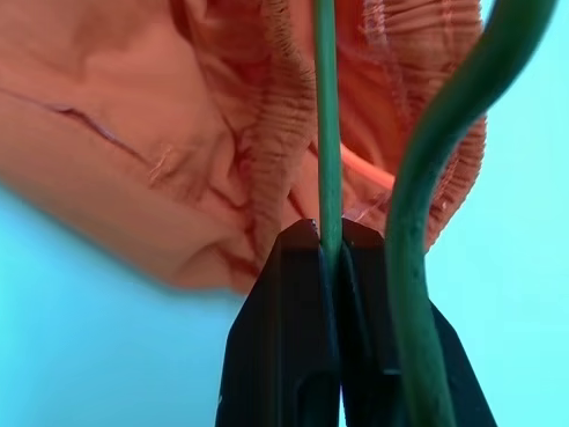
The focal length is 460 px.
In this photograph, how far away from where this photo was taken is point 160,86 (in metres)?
0.129

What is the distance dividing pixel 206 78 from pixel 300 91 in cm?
3.3

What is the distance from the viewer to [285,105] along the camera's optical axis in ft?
0.398

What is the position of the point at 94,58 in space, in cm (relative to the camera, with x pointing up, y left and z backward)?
(4.3, 5.2, -12.2)

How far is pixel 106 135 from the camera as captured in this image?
11.7cm

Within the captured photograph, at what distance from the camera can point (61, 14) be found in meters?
0.118

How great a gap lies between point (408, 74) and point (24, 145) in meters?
0.100

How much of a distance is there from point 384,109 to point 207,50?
0.183ft

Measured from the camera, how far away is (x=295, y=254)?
0.074 metres

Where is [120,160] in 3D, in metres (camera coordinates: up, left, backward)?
(0.014, 0.043, -0.118)

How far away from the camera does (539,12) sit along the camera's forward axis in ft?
0.138

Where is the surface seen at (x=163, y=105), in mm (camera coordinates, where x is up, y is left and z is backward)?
(31, 34, -128)

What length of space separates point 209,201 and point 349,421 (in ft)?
0.256

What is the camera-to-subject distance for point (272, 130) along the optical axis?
0.405 feet

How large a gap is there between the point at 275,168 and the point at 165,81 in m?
0.042

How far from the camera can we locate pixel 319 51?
81 mm

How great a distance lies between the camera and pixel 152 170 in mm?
122

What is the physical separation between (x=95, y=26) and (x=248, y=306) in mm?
97

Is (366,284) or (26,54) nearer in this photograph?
(366,284)

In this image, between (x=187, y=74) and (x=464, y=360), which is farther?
(x=187, y=74)

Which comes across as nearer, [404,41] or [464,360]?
[464,360]
